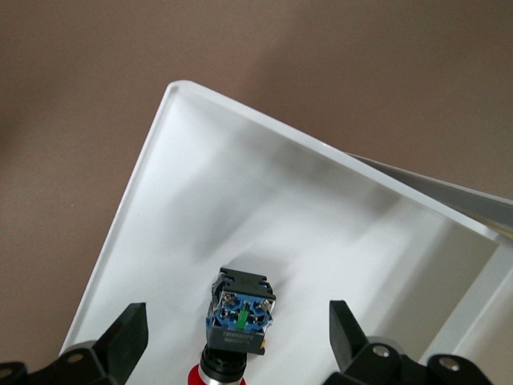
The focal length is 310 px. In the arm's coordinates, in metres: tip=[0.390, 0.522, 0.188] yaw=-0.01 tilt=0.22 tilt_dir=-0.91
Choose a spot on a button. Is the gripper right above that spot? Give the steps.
Button: pixel (241, 315)
Where the gripper would land: (235, 286)
Gap right in the image ≈ 0.003 m
Gap up in the image ≈ -0.016 m
Image right, in the arm's axes = (cos(yaw), sin(yaw)) = (cos(-0.01), sin(-0.01)) = (1.000, -0.010)
Image up, in the arm's axes = (-sin(yaw), cos(yaw)) = (0.010, 1.000)
Move = gap right * image right + gap up * image up = 0.003 * (1.000, -0.010) + (-0.016) * (0.010, 1.000) = (0.003, -0.016) m
New position = tip + move = (0.390, 0.522) + (0.003, -0.016) = (0.393, 0.506) m
Length of the move = sqrt(0.003^2 + (-0.016)^2) = 0.016 m
Lined up (within 0.02 m)? 0.016 < 0.02, so yes
